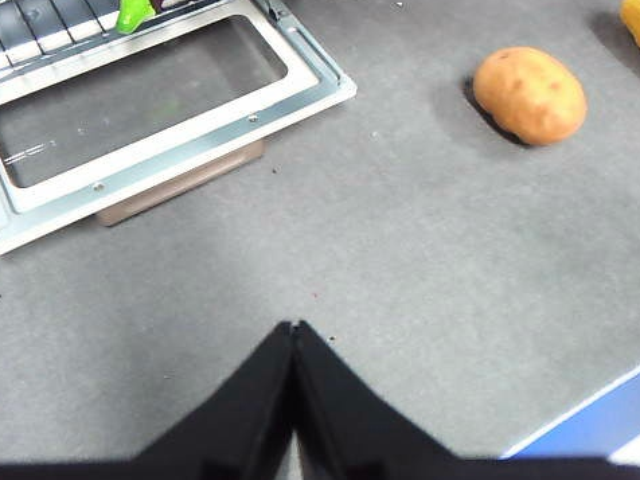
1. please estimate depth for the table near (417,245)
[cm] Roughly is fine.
~46 cm.
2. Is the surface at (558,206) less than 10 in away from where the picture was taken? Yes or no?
No.
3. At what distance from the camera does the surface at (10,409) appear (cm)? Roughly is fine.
~39 cm.
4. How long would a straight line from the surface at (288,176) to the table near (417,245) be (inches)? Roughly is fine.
~5 in.
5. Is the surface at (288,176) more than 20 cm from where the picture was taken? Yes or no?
Yes.
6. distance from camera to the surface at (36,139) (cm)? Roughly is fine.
~49 cm.
